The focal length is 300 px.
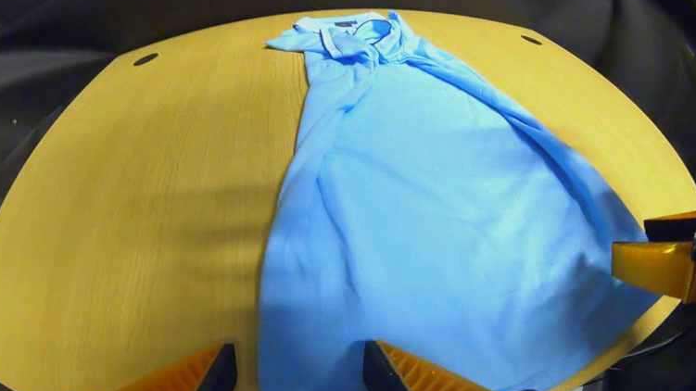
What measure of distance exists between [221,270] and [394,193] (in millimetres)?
121

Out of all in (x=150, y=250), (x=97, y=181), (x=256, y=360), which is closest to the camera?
(x=256, y=360)

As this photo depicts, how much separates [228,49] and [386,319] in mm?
463

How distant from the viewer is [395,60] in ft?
1.03

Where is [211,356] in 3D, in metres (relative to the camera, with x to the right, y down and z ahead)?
(-0.059, 0.083, 0.104)

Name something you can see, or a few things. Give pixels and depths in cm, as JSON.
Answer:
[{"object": "wooden table", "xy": [141, 187], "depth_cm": 19.9}, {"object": "light blue polo shirt", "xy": [428, 206], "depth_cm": 18.4}]

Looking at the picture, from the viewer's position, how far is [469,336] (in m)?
0.13

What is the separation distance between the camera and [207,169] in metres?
0.21

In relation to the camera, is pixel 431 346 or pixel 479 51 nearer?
pixel 431 346

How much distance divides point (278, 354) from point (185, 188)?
0.15 m

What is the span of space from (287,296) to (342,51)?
0.989 ft

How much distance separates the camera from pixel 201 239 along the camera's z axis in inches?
6.68

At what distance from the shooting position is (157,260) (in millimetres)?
158

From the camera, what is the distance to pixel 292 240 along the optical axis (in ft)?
0.54

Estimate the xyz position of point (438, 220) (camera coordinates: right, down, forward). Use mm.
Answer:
(57, 16, 177)

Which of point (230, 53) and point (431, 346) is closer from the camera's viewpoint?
point (431, 346)

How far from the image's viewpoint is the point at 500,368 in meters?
0.12

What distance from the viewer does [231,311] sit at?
141 mm
